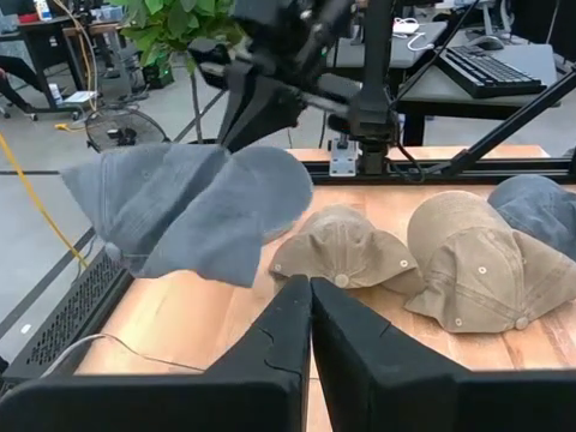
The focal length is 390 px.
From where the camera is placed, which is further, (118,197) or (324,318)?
(118,197)

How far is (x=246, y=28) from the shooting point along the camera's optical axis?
0.326m

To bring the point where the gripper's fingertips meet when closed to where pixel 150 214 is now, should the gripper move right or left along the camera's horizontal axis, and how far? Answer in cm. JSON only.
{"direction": "left", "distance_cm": 10.7}

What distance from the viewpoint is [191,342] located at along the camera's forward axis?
0.473 m

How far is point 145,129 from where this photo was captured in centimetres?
270.3

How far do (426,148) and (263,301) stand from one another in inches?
22.31

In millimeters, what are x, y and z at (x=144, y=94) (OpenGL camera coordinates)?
(-1686, 1428, -4477)

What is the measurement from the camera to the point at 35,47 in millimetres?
4010

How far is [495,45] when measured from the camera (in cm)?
132.7

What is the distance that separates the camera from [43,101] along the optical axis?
4.404 metres

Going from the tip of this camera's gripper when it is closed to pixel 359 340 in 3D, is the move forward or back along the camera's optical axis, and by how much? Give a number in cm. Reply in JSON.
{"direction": "back", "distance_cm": 4.2}

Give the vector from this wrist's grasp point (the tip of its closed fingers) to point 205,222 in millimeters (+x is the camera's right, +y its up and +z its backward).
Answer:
(-66, 15, -177)

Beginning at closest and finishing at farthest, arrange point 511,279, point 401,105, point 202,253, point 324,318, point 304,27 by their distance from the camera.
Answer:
1. point 324,318
2. point 202,253
3. point 304,27
4. point 511,279
5. point 401,105

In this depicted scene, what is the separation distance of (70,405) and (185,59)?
61.6 centimetres

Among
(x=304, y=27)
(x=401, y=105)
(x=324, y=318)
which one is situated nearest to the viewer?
(x=324, y=318)

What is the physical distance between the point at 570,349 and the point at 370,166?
438mm

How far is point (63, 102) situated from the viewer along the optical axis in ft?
13.922

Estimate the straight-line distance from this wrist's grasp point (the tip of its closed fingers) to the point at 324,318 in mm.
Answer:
28

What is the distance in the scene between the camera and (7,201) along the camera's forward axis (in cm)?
275.5

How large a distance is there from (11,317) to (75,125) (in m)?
2.736

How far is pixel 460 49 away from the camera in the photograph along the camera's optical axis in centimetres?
124.7

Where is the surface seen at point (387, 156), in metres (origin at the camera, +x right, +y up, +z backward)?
(0.193, 0.116, -0.777)

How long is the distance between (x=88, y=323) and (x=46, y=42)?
15.544 feet

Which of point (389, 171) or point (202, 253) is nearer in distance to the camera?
point (202, 253)

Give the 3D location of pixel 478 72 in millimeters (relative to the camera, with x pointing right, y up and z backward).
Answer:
(483, 365, -1015)

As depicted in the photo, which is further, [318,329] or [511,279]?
[511,279]

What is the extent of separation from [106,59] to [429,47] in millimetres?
4524
